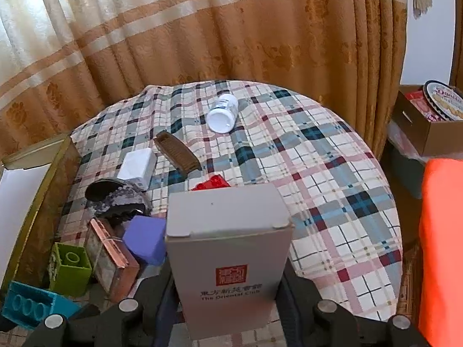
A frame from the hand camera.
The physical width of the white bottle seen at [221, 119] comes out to 32 mm.
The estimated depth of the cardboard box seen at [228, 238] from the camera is 80 mm.
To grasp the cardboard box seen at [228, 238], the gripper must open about 41 mm.
